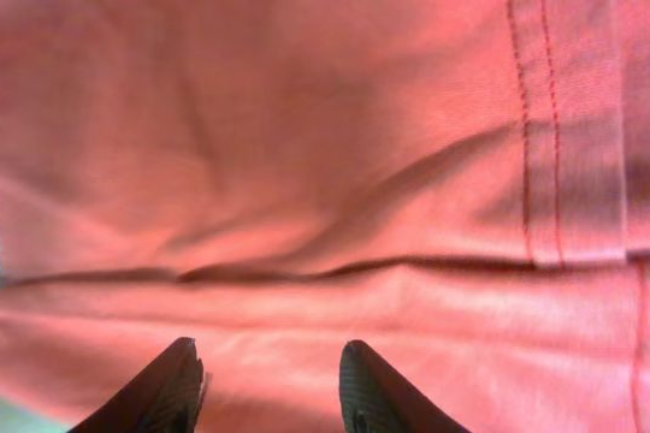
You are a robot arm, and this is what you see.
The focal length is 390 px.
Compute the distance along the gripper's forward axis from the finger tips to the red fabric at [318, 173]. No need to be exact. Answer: 7 cm.
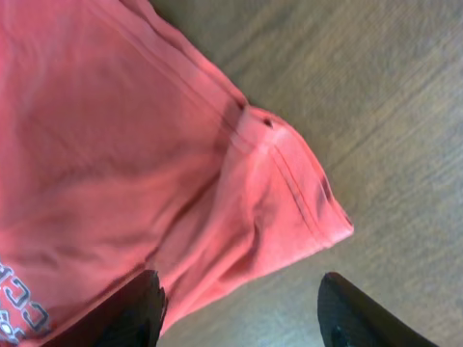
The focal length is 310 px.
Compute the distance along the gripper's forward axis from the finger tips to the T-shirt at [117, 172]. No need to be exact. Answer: 15 cm.
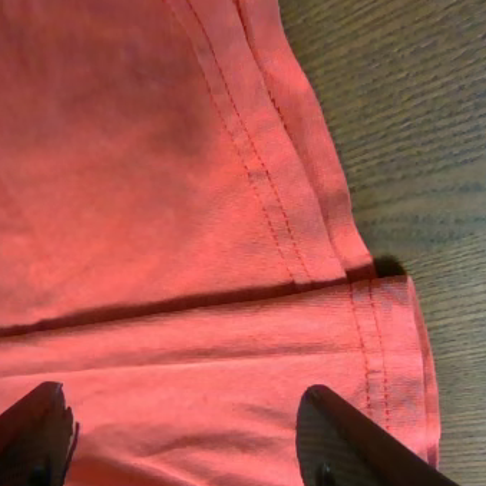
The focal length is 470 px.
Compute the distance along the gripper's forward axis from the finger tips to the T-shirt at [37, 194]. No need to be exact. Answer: 12 cm.
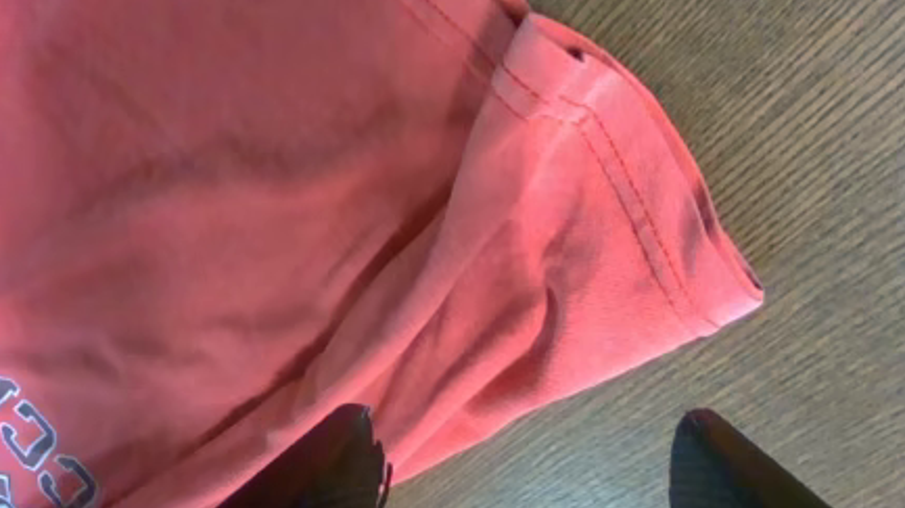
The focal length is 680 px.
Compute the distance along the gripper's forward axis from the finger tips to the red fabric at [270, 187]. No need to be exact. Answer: 14 cm.
